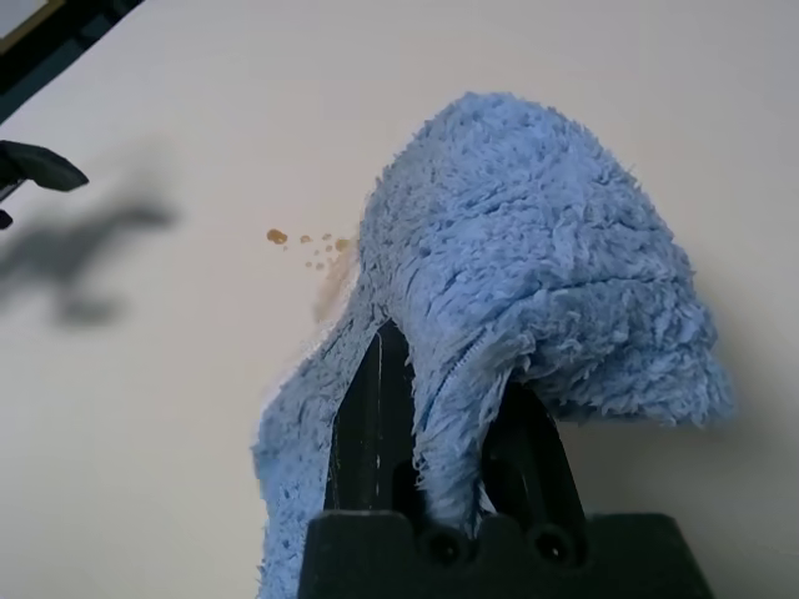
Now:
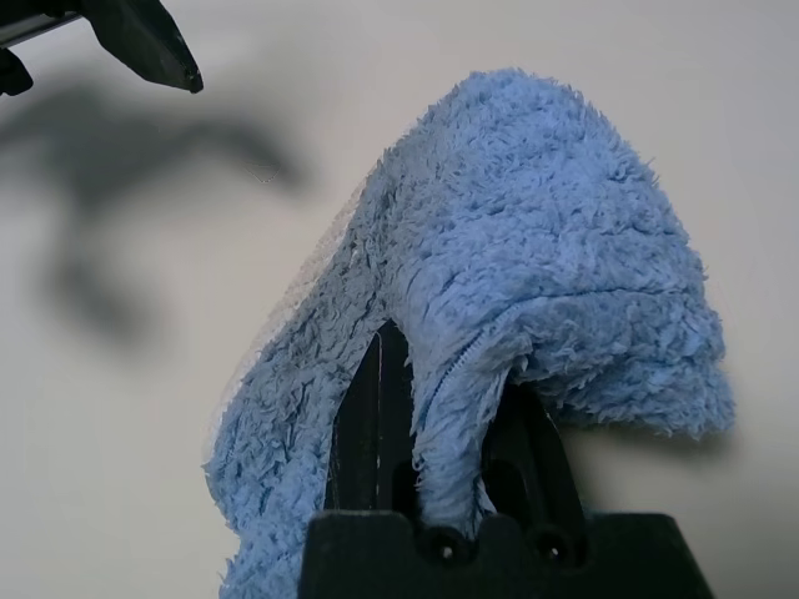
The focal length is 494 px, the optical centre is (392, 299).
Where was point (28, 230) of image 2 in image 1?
[37, 300]
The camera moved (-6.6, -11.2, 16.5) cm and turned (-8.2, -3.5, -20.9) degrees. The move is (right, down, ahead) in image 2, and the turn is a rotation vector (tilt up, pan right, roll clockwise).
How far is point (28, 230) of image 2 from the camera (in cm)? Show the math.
Same point in image 1: (37, 300)
Lens distortion: small
Corrected for the turn = (37, 300) rotated by (8.2, 3.5, 20.9) degrees = (106, 111)
Disparity in y = 111 − 230 = -119 px
Pixels from centre = 111 − 299 = -188 px
Depth = (focal length × move down − pixels from centre × move ahead) ÷ disparity = (494 × (-11.2) − (-188) × 16.5) ÷ (-119) = (-5532.8 − (-3102)) ÷ (-119) = -2430.8 ÷ (-119) = 20.4 cm
